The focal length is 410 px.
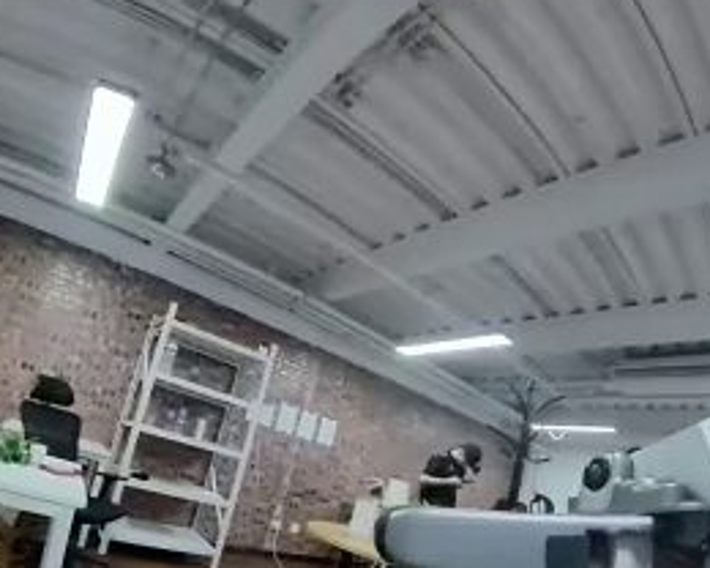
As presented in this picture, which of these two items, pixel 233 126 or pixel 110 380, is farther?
pixel 110 380

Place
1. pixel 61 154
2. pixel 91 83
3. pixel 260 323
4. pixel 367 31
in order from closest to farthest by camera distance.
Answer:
pixel 367 31 < pixel 91 83 < pixel 61 154 < pixel 260 323

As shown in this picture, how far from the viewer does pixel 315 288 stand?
173.41 inches

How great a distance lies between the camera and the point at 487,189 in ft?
9.52

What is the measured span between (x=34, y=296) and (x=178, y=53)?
2284 millimetres

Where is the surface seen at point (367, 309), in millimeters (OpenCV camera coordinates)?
(152, 303, 5051)

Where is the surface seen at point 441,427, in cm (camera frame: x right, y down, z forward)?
(133.4, 205.7, 597.2)

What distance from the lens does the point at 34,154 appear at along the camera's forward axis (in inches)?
118.80

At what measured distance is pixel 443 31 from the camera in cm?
192.1

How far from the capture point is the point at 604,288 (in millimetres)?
3574

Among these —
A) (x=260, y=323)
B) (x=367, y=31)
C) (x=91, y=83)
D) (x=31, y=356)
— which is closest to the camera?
(x=367, y=31)

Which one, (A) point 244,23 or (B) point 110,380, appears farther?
(B) point 110,380

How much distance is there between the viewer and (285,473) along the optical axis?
13.348 feet

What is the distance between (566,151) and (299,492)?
154.80 inches

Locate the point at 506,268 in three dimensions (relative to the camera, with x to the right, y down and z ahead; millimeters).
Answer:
(1306, -153, 3688)

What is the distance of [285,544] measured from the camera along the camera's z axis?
3858mm

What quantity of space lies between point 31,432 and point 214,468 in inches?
77.51

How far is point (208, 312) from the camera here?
12.772ft

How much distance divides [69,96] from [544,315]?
4.58 m

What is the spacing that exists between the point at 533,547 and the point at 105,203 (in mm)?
3159

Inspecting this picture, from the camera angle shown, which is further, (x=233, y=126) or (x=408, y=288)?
(x=408, y=288)

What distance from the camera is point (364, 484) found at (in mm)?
4784

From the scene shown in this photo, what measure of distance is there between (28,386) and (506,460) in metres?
6.91
